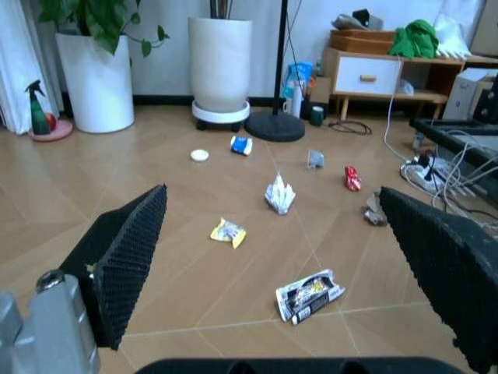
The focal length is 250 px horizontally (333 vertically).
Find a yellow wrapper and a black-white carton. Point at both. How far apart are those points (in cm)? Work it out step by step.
Yellow wrapper: pixel (227, 232), depth ≈ 90.2 cm
Black-white carton: pixel (310, 294), depth ≈ 71.0 cm
Difference across the image ≈ 27.2 cm
Depth difference = 90.2 − 71.0 = 19.2 cm
Straight-line distance = √(difference across the image² + depth difference²) = √(27.2² + 19.2²) = 33.3 cm
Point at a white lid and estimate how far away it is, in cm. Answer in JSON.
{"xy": [200, 155], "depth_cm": 133.4}
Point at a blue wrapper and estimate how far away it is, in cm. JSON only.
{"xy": [240, 146], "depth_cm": 140.4}
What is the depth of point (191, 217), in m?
0.973
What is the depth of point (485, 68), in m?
1.956
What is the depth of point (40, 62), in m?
1.416
